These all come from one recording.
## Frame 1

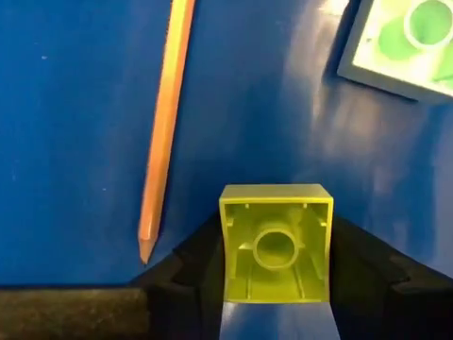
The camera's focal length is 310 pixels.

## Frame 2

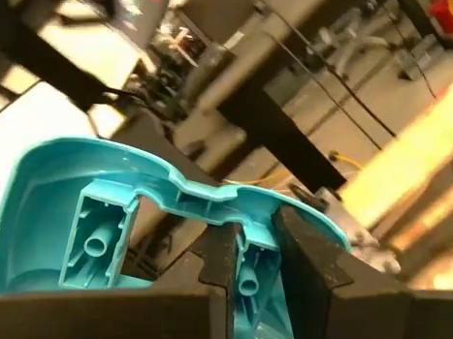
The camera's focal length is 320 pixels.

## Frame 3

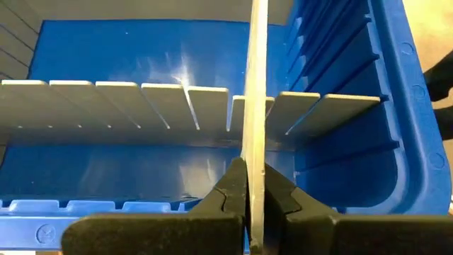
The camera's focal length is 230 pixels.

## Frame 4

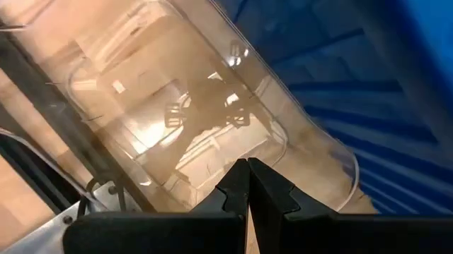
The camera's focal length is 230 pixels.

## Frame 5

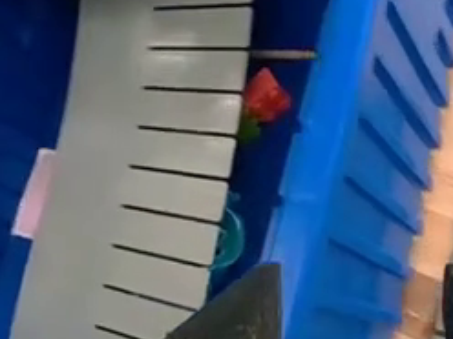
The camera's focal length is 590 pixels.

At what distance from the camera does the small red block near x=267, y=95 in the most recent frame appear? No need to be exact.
43 cm or so.
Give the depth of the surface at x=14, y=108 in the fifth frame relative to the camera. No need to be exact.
Its depth is about 53 cm.
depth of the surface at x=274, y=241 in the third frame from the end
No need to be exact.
About 7 cm from the camera.
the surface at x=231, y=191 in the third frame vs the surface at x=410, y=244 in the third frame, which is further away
That's the surface at x=231, y=191 in the third frame.
